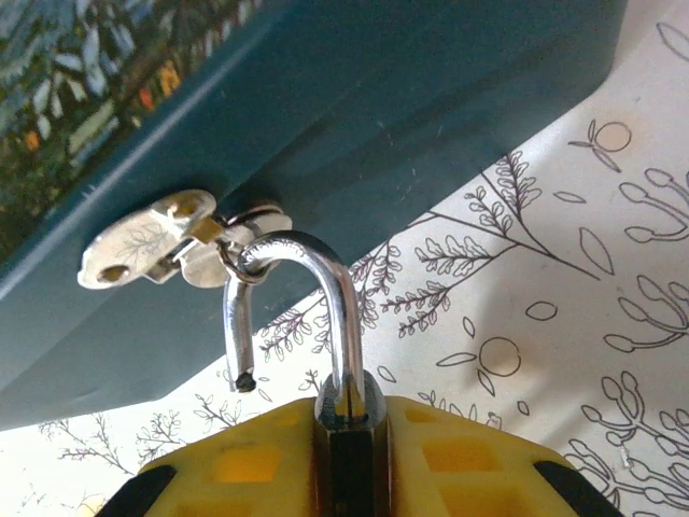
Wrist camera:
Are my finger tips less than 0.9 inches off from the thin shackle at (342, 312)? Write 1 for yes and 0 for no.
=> 0
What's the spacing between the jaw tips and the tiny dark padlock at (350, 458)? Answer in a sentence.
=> Measured at the fingertips, my distance to the tiny dark padlock at (350, 458) is 2.5 centimetres.
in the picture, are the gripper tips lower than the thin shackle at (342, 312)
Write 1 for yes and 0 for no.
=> 1.
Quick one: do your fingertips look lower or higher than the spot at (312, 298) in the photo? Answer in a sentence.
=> The fingertips are lower in the photo.
